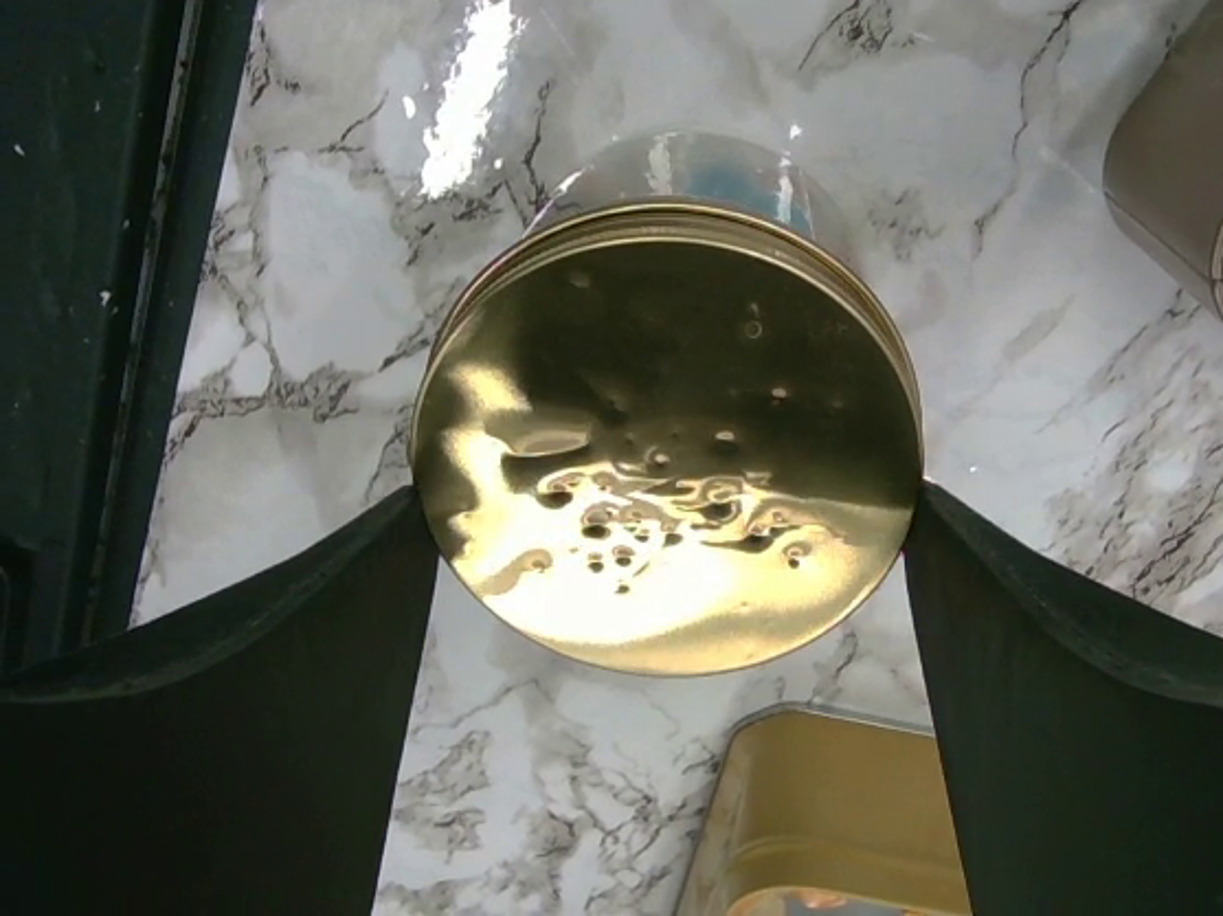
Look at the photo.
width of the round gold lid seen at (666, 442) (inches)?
3.1 inches.
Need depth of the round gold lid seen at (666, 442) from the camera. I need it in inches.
5.3 inches.
